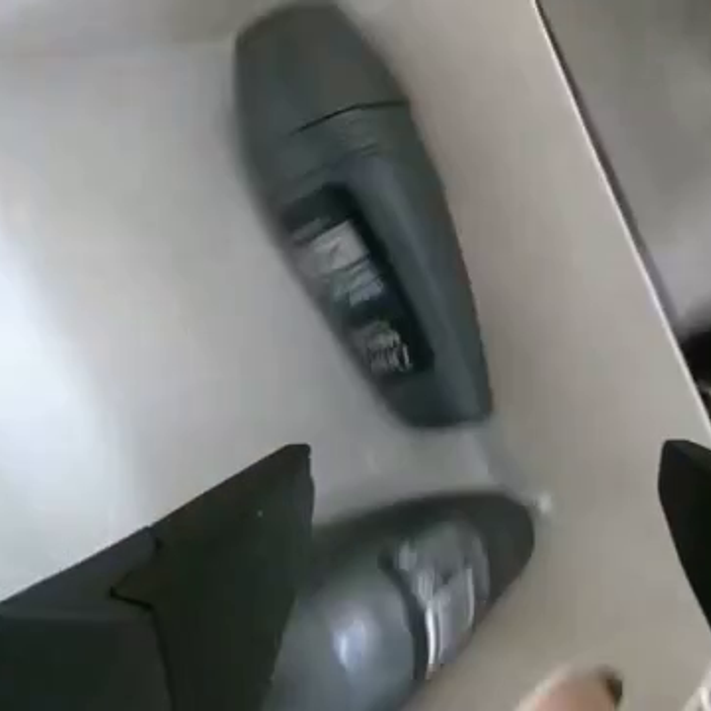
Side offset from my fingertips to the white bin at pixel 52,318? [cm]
left 9.8
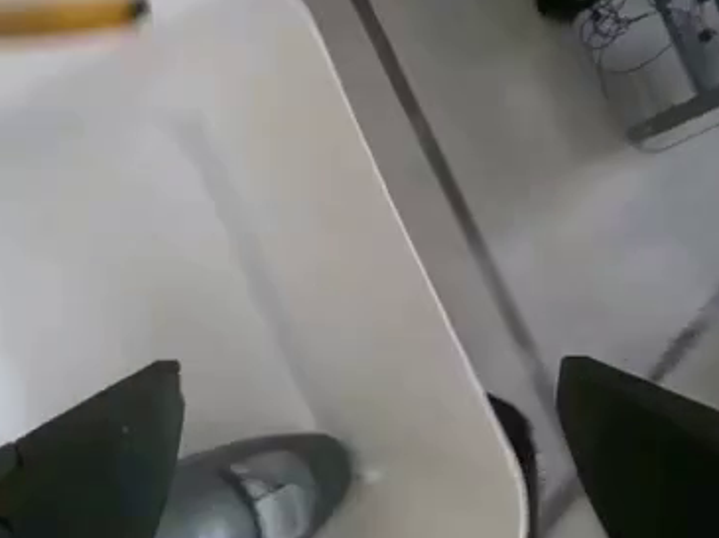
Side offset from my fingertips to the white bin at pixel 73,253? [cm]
left 9.3
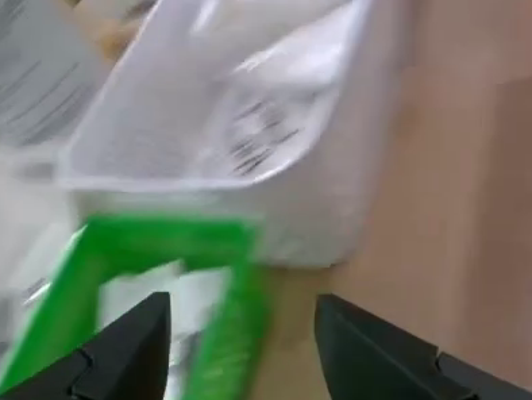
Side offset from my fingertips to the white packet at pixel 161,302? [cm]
left 2.0
